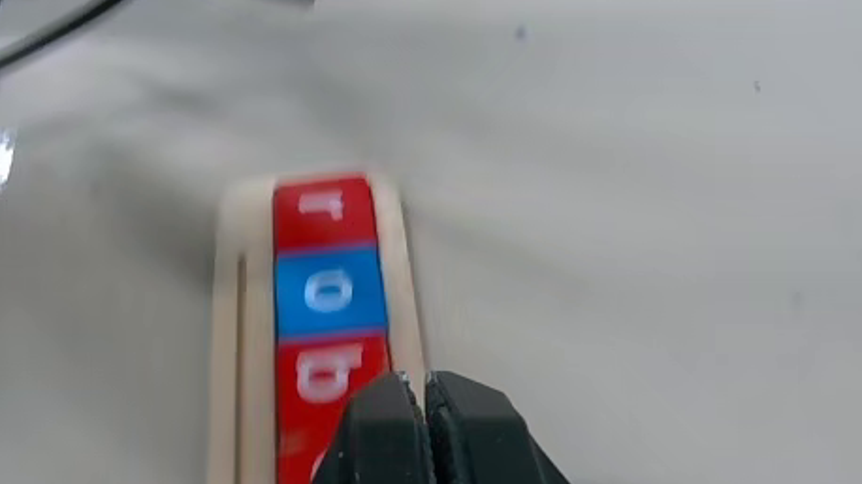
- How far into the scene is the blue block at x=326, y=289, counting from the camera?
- 21.9 centimetres
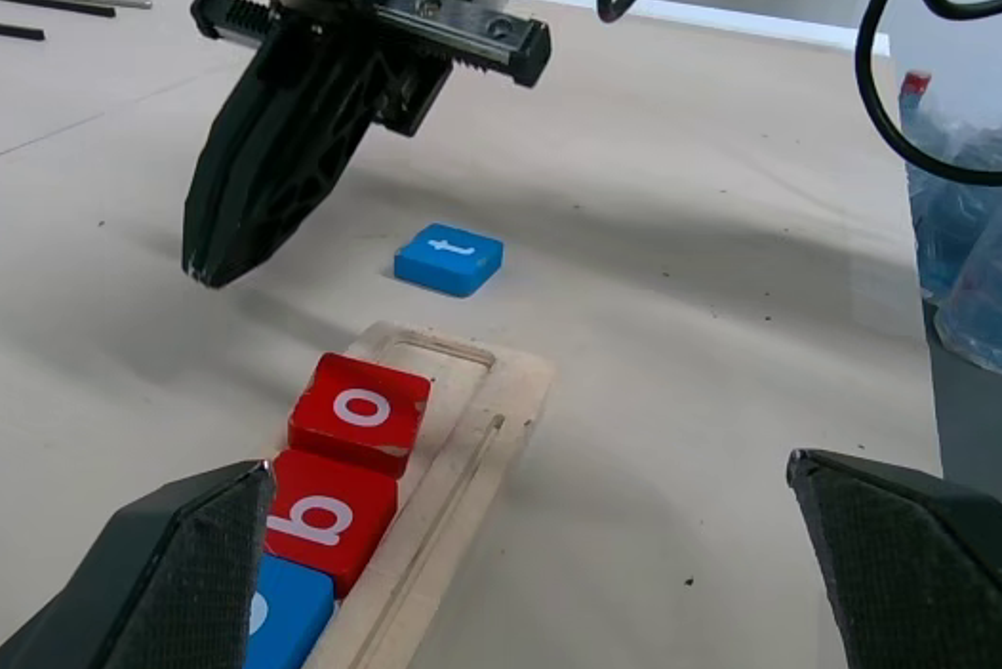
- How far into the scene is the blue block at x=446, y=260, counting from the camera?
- 26.3 centimetres
